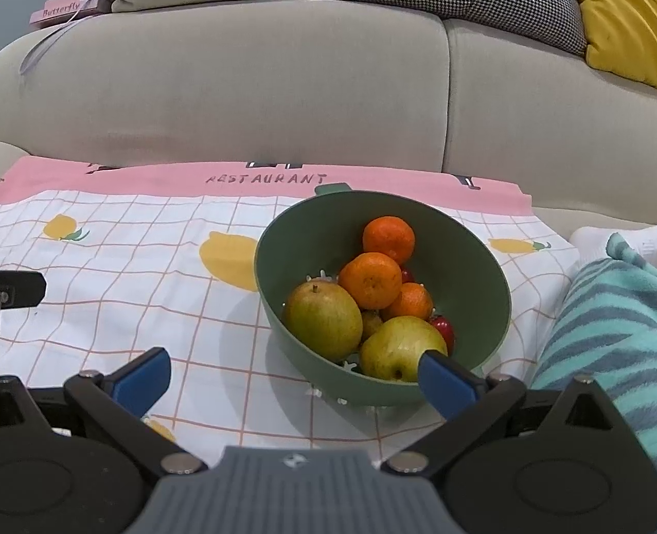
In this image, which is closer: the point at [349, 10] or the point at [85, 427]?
That would be the point at [85, 427].

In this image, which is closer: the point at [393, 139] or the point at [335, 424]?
That would be the point at [335, 424].

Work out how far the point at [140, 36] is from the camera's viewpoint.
I'd estimate 50.3 centimeters.

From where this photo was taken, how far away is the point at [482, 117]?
Around 55.5 centimeters.

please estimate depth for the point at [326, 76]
I'd estimate 53.5 centimeters.

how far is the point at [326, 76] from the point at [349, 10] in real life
My estimate is 13.3 centimeters.

